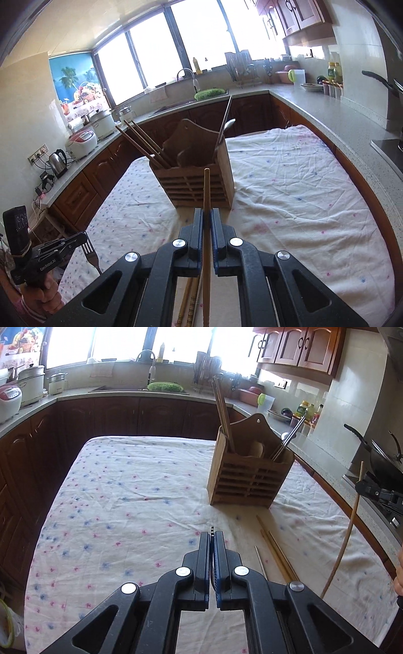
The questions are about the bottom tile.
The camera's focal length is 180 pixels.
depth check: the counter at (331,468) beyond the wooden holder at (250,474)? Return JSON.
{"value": true}

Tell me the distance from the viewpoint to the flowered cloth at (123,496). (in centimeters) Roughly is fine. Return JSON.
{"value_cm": 35}

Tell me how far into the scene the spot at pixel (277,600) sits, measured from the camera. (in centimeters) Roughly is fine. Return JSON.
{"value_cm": 6}

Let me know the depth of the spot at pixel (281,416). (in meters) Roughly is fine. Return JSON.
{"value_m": 1.25}

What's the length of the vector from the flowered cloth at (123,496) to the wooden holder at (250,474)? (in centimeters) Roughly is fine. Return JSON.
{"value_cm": 27}

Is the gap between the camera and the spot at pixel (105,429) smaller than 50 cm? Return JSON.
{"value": false}

